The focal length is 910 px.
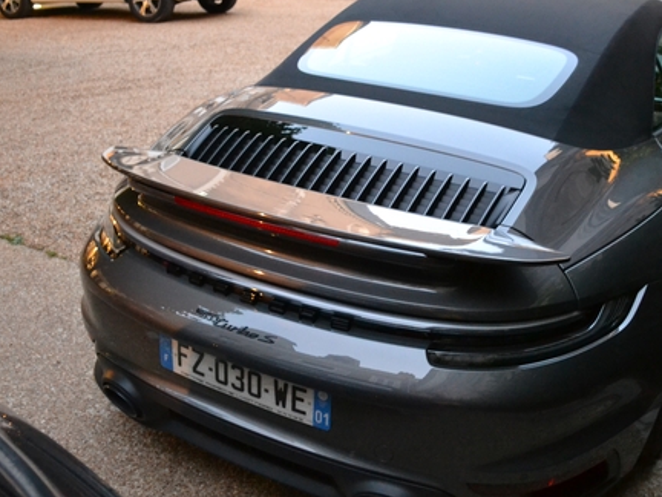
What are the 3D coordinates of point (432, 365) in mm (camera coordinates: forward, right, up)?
(2314, 262, -301)

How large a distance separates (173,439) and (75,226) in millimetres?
2389

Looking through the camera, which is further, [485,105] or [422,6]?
[422,6]

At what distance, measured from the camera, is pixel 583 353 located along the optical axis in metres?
2.40

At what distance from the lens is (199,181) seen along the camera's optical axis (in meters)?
2.68

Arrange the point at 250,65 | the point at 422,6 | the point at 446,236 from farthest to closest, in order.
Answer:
the point at 250,65
the point at 422,6
the point at 446,236

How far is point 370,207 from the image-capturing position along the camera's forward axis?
8.18 ft

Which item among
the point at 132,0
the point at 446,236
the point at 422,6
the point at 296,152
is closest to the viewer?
the point at 446,236

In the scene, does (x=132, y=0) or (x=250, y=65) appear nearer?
(x=250, y=65)

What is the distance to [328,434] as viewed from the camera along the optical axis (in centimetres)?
246

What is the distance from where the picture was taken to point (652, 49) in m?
3.40

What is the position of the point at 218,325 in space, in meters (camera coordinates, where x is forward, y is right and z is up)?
(2.56, -0.32, -0.22)

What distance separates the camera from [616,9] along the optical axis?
3505mm

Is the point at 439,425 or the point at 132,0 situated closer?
the point at 439,425

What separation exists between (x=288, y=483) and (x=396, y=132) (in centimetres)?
113

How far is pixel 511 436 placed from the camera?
2.33 meters

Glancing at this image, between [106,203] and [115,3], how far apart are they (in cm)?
956

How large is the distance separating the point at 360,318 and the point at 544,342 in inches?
19.4

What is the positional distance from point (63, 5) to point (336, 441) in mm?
12576

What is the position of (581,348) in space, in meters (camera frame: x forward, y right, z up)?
(2.40, 0.67, -0.27)

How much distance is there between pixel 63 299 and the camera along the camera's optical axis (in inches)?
175

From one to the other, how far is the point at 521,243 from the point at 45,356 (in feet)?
7.89

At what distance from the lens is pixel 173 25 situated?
12.6 metres
